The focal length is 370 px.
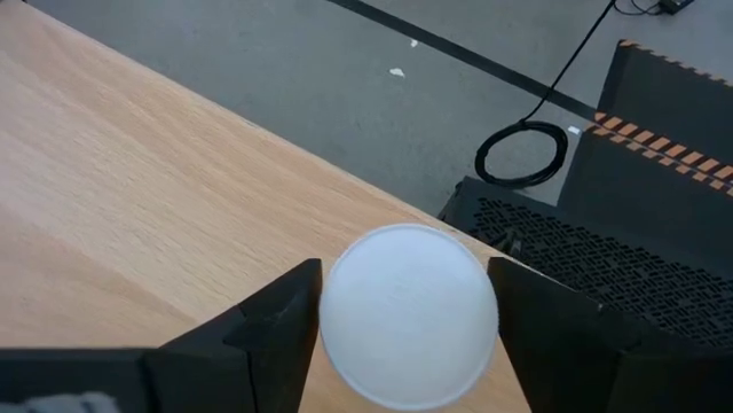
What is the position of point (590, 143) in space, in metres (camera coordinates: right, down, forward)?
(0.859, -0.249, 1.423)

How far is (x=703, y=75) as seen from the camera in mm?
1597

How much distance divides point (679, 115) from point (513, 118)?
718 millimetres

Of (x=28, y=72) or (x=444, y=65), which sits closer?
(x=28, y=72)

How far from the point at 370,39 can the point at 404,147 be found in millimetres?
522

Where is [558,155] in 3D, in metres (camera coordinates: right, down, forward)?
(0.607, -0.169, 1.177)

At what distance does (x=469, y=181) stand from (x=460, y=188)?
0.072 feet

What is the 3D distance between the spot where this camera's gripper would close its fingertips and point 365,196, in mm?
66

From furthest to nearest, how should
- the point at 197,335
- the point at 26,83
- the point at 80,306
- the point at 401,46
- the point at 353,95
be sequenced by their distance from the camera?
the point at 401,46 > the point at 353,95 > the point at 26,83 > the point at 80,306 > the point at 197,335

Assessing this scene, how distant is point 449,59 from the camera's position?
1519 millimetres

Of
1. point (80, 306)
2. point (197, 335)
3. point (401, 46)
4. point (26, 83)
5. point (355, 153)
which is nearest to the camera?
point (197, 335)

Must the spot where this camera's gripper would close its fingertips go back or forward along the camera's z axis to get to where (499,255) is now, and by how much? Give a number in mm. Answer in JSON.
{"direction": "forward", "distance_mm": 61}

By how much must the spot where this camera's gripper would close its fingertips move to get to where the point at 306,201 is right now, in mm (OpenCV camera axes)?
(-38, -22, 58)

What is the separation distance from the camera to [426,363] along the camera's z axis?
8.4cm

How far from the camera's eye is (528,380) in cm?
8.3

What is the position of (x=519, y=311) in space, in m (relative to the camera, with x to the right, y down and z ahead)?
(0.035, 0.024, 0.086)

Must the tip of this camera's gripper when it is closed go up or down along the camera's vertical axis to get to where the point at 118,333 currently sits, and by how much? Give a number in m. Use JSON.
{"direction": "down", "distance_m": 0.029}

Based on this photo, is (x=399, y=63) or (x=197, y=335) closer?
(x=197, y=335)

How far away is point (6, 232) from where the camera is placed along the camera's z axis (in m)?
0.15

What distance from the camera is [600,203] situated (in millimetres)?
1324

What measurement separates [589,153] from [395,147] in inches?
29.45

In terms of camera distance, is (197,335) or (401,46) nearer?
(197,335)

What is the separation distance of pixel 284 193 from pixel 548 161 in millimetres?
1365

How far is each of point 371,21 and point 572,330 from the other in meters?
1.70

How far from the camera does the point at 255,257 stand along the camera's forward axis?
156 millimetres

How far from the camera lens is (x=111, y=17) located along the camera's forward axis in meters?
1.45

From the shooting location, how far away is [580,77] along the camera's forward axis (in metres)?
1.55
